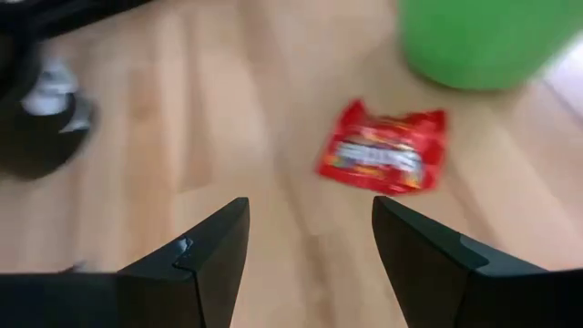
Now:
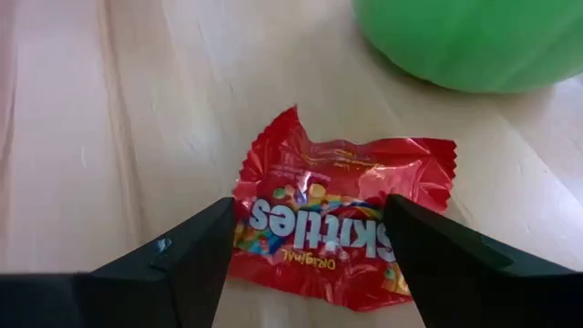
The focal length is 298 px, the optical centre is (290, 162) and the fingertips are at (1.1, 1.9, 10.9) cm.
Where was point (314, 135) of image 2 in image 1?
[372, 111]
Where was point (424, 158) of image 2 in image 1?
[431, 122]
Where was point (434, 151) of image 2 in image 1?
[439, 120]
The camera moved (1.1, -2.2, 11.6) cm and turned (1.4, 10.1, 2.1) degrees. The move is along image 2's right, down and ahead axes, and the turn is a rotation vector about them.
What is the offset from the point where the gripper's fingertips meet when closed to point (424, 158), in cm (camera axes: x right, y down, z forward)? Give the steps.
Same point in image 1: (431, 122)
Lens distortion: small
Corrected for the turn = (431, 122) rotated by (-1.4, -10.1, -2.1) degrees = (369, 128)
Parallax in x = 369 - 424 = -55 px
Pixels from centre = 369 - 290 = 79 px
Depth = (focal length * move right - pixels from centre * move ahead) / parallax = (298 * 1.1 - 79 * 11.6) / (-55) = (327.8 - 916.4) / (-55) = -588.6 / (-55) = 10.7 cm
Right of the camera = (x - centre x) * depth / focal length = (424 - 290) * 10.7 / 298 = 4.8 cm
Down from the camera = (y - centre y) * depth / focal length = (158 - 162) * 10.7 / 298 = -0.1 cm
Offset = (right, down, depth) - fingertips = (4.8, -0.1, 10.7) - (1.1, 1.9, 10.9) = (3.7, -2.0, -0.2) cm
Between the fingers? no
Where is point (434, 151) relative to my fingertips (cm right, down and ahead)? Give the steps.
Same point in image 1: (439, 120)
Lens distortion: small
Corrected for the turn = (439, 120) rotated by (-1.4, -10.1, -2.1) degrees = (376, 126)
Parallax in x = 376 - 434 = -58 px
Pixels from centre = 376 - 290 = 86 px
Depth = (focal length * move right - pixels from centre * move ahead) / parallax = (298 * 1.1 - 86 * 11.6) / (-58) = (327.8 - 997.6) / (-58) = -669.8 / (-58) = 11.5 cm
Right of the camera = (x - centre x) * depth / focal length = (434 - 290) * 11.5 / 298 = 5.6 cm
Down from the camera = (y - centre y) * depth / focal length = (151 - 162) * 11.5 / 298 = -0.4 cm
Offset = (right, down, depth) - fingertips = (5.6, -0.4, 11.5) - (1.1, 1.9, 10.9) = (4.5, -2.3, 0.6) cm
Between the fingers? no
